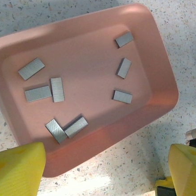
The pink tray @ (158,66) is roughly 18.1 cm across.
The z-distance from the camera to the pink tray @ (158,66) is 21.8 cm.
